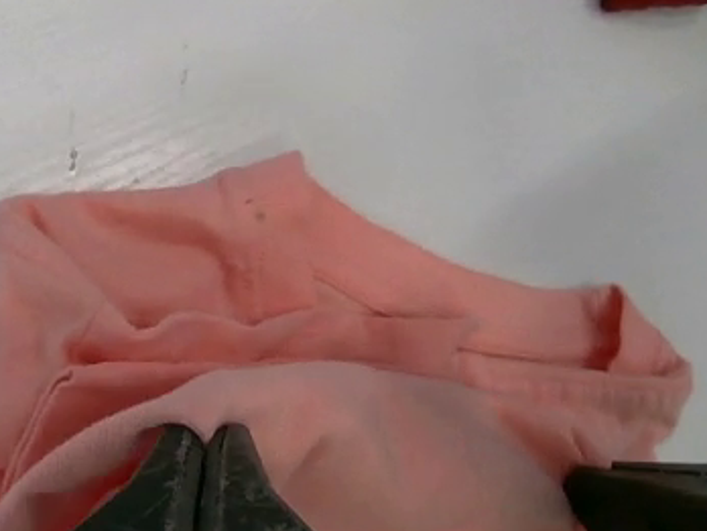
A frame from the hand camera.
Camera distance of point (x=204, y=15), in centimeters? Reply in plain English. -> The range from the camera to point (x=204, y=15) is 25 centimeters.
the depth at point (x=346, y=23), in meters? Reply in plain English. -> Point (x=346, y=23) is at a depth of 0.28 meters.
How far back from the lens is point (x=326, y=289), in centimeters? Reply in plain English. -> The z-distance from the camera to point (x=326, y=289) is 25 centimeters.
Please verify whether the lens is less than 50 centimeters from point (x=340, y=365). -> Yes
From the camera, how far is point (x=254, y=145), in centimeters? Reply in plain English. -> In this image, the depth of point (x=254, y=145) is roughly 25 centimeters.
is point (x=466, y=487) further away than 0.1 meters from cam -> Yes
